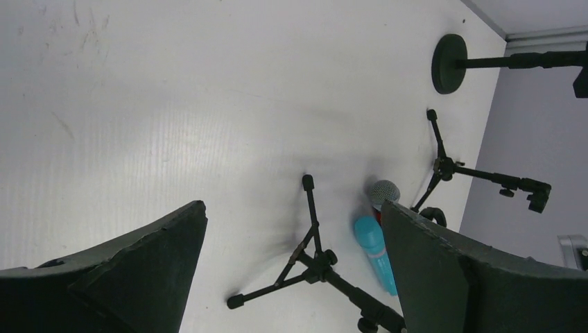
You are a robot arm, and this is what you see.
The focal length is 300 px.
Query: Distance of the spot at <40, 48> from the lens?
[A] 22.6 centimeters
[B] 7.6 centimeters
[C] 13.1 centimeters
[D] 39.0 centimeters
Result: [A] 22.6 centimeters
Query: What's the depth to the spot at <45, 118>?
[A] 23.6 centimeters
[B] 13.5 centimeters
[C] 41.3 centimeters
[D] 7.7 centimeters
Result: [A] 23.6 centimeters
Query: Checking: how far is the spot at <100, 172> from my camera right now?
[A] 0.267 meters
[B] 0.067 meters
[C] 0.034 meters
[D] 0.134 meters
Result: [A] 0.267 meters
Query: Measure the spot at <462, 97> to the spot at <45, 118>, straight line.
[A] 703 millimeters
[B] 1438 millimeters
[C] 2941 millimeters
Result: [A] 703 millimeters
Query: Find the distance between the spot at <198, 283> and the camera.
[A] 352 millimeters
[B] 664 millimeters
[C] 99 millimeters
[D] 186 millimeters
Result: [A] 352 millimeters
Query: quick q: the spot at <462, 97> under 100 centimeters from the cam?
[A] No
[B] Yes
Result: [B] Yes
